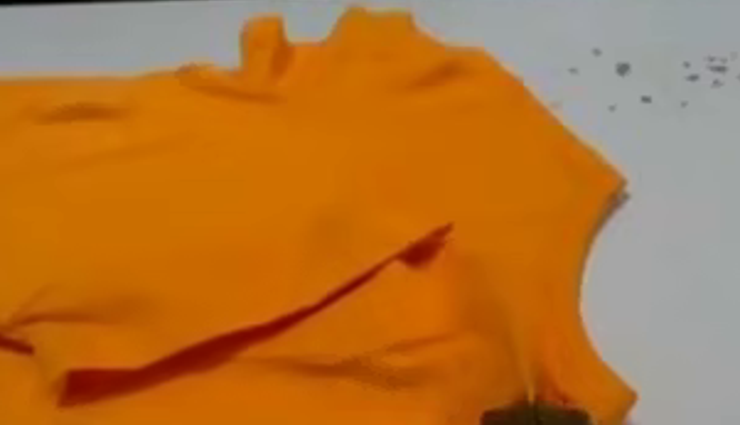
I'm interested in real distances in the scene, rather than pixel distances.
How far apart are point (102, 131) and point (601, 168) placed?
0.28m

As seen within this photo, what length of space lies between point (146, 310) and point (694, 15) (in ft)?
1.29

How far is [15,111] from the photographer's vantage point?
51.0 cm

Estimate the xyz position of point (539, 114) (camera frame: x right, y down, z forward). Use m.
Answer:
(0.090, -0.052, 0.416)

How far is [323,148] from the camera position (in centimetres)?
42.3

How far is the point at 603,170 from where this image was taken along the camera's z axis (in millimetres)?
363

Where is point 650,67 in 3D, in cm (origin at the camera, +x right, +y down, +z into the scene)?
(16.6, -8.6, 45.8)

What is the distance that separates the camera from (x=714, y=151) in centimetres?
37.3

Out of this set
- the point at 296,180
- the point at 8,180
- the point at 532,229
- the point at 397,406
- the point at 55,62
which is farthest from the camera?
the point at 55,62

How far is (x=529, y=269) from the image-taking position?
1.035ft

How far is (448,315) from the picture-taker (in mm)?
299

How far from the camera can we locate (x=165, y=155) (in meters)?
0.44

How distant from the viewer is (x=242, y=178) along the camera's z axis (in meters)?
0.41

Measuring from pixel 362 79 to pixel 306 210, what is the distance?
137 millimetres

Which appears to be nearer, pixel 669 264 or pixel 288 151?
pixel 669 264

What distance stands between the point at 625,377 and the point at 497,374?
44mm

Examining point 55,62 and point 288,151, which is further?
point 55,62
